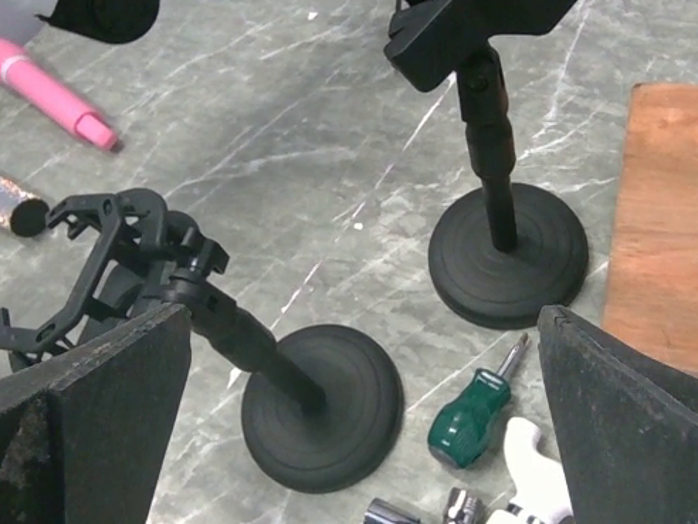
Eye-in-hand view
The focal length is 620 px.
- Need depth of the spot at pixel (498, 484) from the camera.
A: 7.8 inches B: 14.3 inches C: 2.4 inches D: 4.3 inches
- B
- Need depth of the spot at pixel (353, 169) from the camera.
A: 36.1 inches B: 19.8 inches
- B
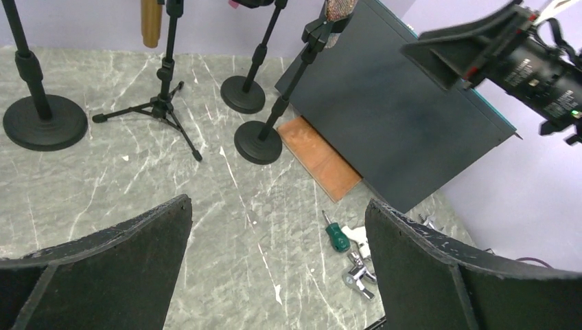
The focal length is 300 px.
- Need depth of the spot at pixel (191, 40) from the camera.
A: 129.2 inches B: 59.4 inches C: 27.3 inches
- C
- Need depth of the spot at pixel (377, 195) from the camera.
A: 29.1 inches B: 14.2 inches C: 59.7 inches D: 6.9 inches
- A
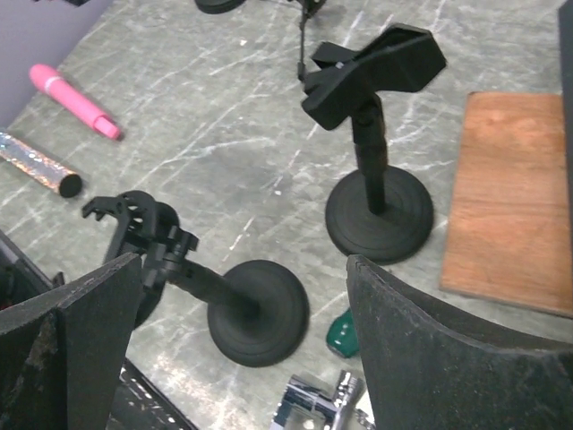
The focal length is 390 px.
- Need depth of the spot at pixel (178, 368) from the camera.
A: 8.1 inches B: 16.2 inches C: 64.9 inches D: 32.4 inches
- B
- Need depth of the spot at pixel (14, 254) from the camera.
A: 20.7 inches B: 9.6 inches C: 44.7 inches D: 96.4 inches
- A
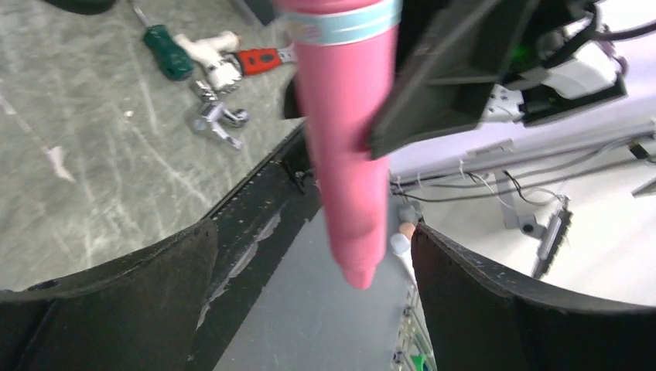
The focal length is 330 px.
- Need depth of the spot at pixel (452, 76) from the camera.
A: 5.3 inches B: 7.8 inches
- A
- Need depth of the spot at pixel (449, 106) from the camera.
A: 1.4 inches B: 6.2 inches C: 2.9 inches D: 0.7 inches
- B
